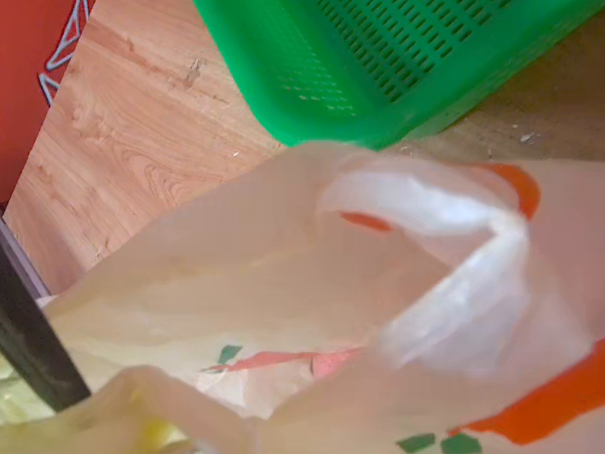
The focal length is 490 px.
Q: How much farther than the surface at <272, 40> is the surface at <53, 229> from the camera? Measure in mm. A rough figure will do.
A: 193 millimeters
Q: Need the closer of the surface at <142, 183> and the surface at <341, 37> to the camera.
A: The surface at <341, 37>
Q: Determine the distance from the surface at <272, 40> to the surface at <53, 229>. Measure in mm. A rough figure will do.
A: 342 millimeters
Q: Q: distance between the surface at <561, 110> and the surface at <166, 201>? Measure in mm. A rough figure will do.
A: 282 millimeters
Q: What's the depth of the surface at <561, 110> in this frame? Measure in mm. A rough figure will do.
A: 285 millimeters
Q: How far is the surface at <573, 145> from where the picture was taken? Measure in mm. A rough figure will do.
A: 280 millimeters
